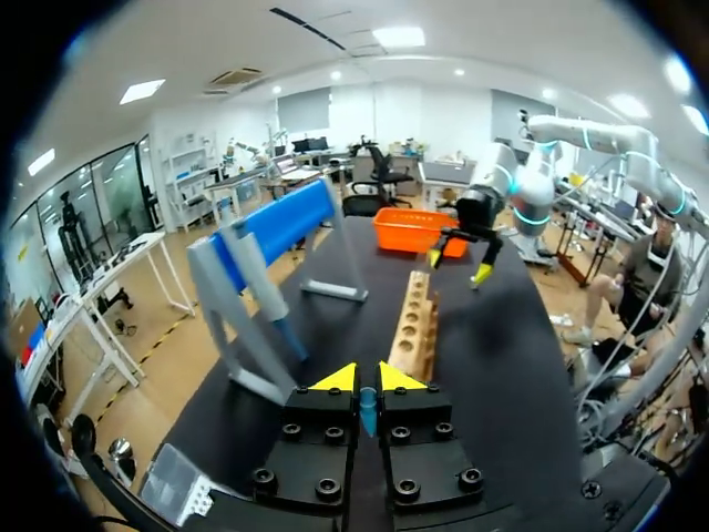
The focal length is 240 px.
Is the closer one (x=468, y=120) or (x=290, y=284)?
(x=290, y=284)

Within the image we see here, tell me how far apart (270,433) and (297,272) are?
44.1 cm

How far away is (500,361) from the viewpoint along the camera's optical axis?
1.217 feet

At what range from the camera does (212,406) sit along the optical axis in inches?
11.72

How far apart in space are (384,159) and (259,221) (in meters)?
2.860

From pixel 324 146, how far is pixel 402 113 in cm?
207.7

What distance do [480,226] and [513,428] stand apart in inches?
14.72

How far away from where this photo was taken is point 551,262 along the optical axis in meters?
1.938

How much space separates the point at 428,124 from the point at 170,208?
554.3 cm

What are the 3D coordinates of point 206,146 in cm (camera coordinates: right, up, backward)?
(-318.6, 260.9, -333.4)

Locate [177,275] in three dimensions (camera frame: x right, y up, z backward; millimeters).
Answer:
(-2196, 28, -2091)

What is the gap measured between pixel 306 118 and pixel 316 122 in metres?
0.325

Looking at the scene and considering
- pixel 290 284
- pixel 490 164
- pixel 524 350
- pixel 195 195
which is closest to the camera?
pixel 524 350

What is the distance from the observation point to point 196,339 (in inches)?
53.57

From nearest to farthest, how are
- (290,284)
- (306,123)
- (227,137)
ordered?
(290,284) < (227,137) < (306,123)

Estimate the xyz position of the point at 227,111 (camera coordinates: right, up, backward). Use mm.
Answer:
(-3037, 3640, -3495)

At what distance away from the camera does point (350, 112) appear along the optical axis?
14.728 feet

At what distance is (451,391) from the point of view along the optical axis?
334mm

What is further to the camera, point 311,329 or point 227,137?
point 227,137

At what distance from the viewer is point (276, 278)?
1.989 metres

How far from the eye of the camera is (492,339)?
16.42 inches

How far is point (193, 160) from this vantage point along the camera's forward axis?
10.414ft

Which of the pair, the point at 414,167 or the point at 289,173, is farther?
the point at 414,167
